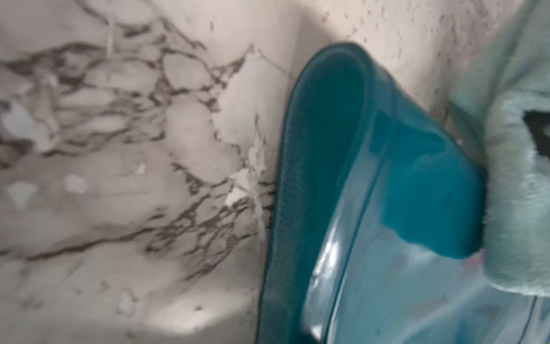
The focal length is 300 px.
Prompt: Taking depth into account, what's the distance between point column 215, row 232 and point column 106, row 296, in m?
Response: The 3D distance between point column 215, row 232 and point column 106, row 296 comes to 0.032 m.

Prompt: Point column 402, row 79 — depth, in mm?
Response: From the lens, point column 402, row 79 is about 161 mm away.

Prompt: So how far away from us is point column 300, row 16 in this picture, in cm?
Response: The distance between the lens and point column 300, row 16 is 11.1 cm.

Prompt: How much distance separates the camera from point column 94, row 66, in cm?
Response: In this image, the depth of point column 94, row 66 is roughly 7.0 cm.

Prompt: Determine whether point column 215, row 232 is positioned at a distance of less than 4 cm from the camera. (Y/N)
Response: N

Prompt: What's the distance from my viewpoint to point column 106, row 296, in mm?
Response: The depth of point column 106, row 296 is 72 mm.

